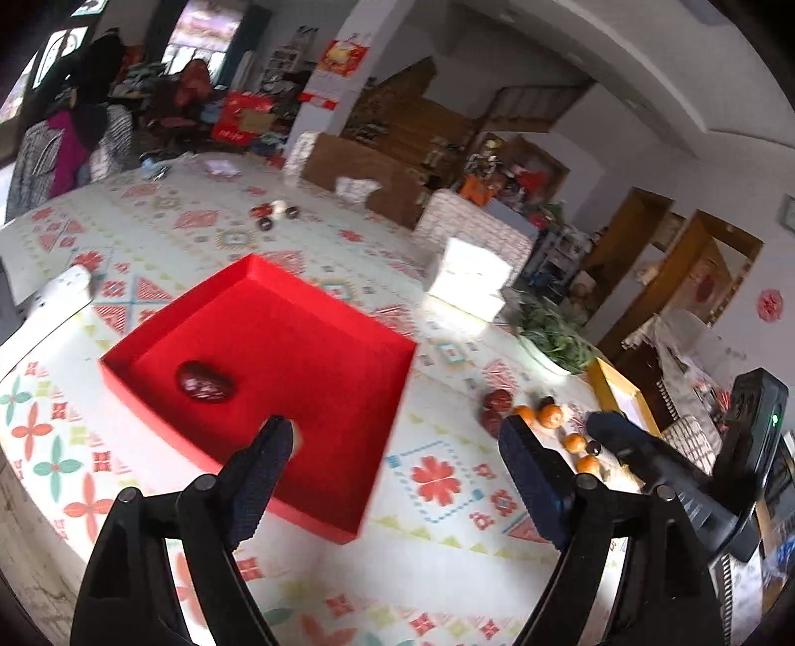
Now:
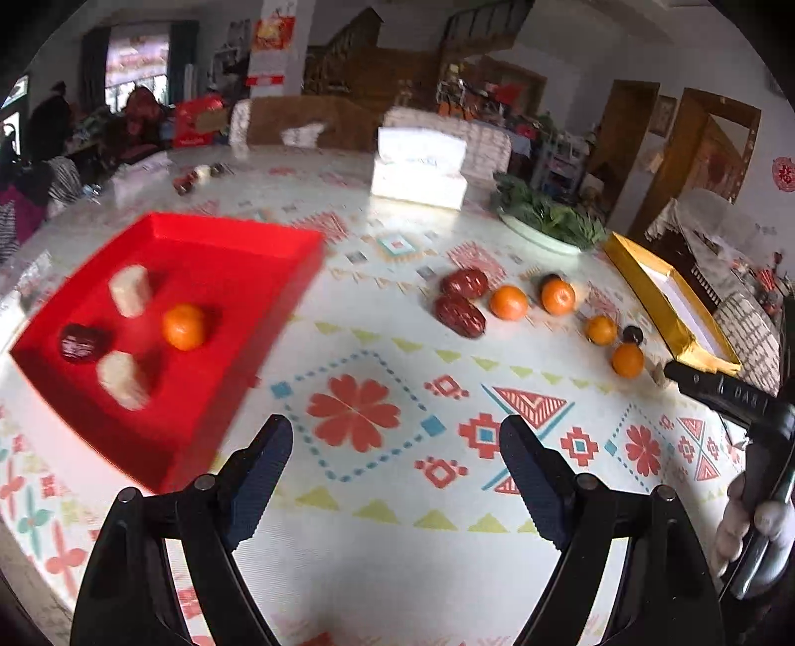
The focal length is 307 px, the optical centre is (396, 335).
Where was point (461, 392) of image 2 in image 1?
[491, 475]
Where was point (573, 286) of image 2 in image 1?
[563, 410]
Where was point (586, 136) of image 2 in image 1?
[591, 235]
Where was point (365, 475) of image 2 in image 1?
[445, 520]
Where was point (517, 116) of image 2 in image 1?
[534, 205]
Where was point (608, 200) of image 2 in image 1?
[595, 299]
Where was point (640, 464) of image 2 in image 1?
hidden
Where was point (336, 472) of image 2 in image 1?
[430, 517]
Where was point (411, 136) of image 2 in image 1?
[470, 251]
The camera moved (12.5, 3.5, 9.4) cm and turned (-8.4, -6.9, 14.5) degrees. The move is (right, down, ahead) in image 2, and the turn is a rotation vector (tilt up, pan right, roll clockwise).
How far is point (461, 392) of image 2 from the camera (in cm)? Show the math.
Same point in image 1: (491, 475)
Lens distortion: too large to triangulate
Estimated depth ≈ 20.3 cm
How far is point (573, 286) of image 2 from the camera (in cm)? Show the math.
Same point in image 1: (563, 410)
Lens distortion: too large to triangulate
Estimated depth ≈ 28.6 cm
